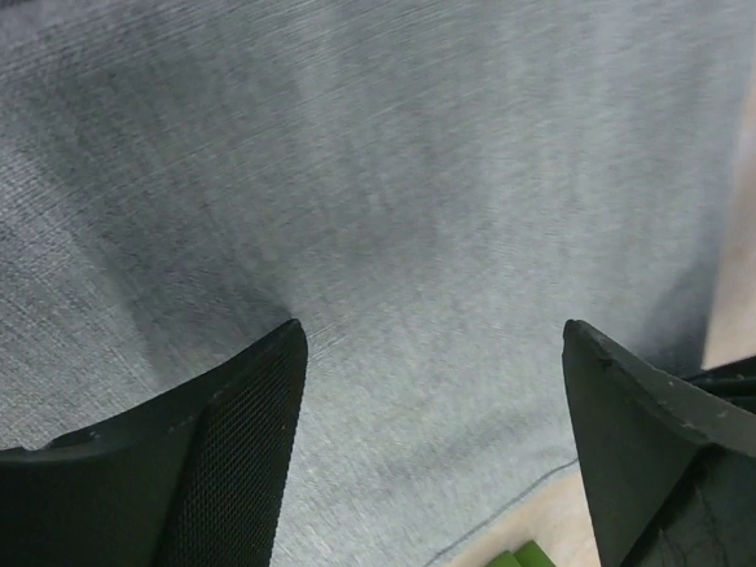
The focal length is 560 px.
Query: lateral delta fingertips to the cloth near <392, 146>
Report lengths in mm.
Result: Left by 11 mm
Query: What is the forward (approach-axis) distance from the jaw tips to the cloth near <392, 146> (mm)?
Result: 36 mm
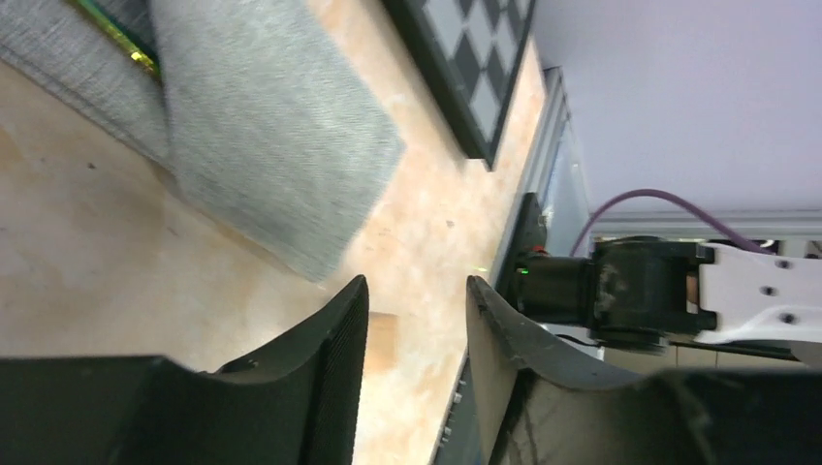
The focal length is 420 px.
Query: lateral delta fingertips to the grey cloth pouch near <264, 123>
Report lengths in mm.
Result: Left by 50 mm
Query: What is the forward (approach-axis) distance from the jaw tips to the grey cloth pouch near <264, 123> (mm)?
Result: 33 mm
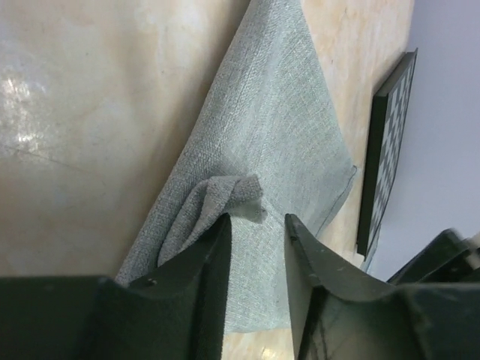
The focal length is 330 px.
Query: lateral delta fingertips to the grey cloth pouch near <267, 134>
Report lengths in mm.
Result: Right by 5 mm
Query: What is the forward (approach-axis) distance from the jaw tips to the grey cloth pouch near <267, 134> (mm)?
Result: 56 mm
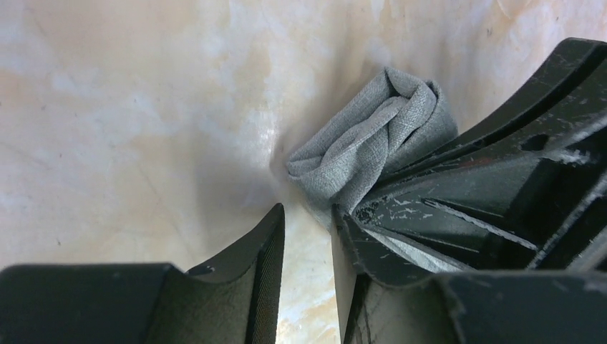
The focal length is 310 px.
Query: lateral delta fingertips to the grey cloth pouch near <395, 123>
Report lengths in mm.
Result: Right by 39 mm
Query: What is the forward (approach-axis) distance from the jaw tips to the grey cloth pouch (mm)?
Result: 25 mm
